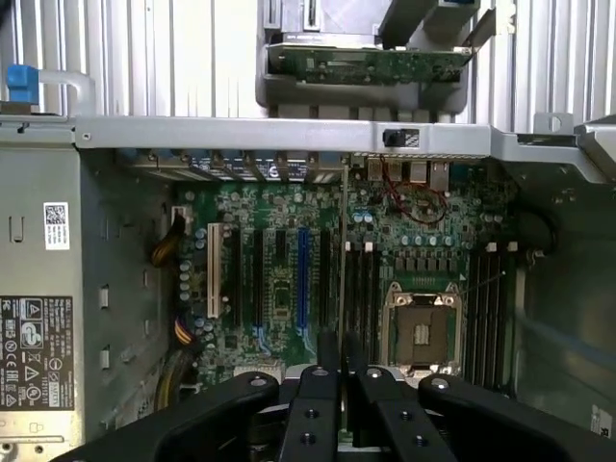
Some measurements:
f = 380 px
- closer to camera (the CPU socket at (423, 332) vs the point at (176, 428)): the point at (176, 428)
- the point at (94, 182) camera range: 9 inches
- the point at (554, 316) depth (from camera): 13 inches
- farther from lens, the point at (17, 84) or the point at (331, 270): the point at (331, 270)
